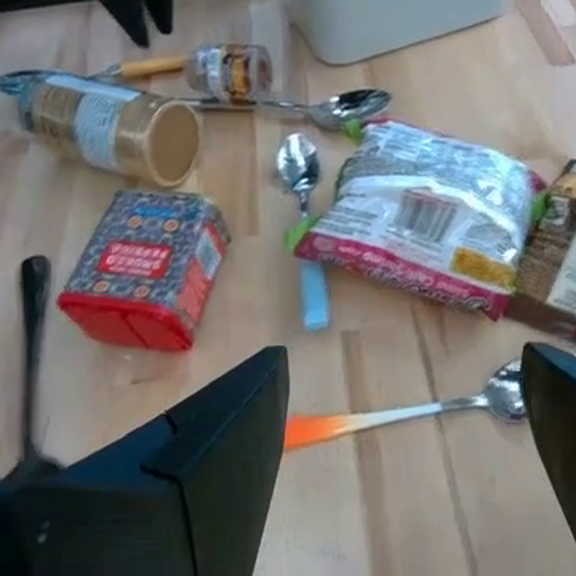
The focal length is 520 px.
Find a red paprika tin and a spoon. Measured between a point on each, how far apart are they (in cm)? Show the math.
Red paprika tin: pixel (133, 296), depth: about 26.8 cm
Spoon: pixel (311, 429), depth: about 27.0 cm
Offset across the image: about 11.4 cm
Depth offset = 27.0 - 26.8 = 0.2 cm
Distance = sqrt(offset across the image^2 + depth offset^2) = sqrt(11.4^2 + 0.2^2) = 11.4 cm
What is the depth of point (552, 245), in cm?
31.4
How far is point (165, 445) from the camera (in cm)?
6.5
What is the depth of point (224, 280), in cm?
32.5
